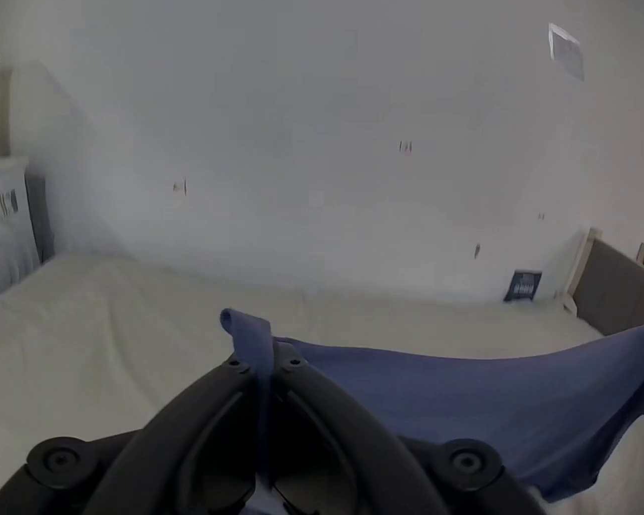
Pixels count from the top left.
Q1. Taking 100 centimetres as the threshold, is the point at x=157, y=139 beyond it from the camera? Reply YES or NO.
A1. NO

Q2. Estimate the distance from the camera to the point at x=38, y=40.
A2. 44.8 centimetres

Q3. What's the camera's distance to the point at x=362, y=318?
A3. 76.2 centimetres

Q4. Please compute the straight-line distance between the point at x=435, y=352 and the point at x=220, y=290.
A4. 59.0 centimetres

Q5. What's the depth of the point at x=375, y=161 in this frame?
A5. 76.3 centimetres

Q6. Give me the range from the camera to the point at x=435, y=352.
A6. 67.3 centimetres

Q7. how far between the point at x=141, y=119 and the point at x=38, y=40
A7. 66.2 centimetres

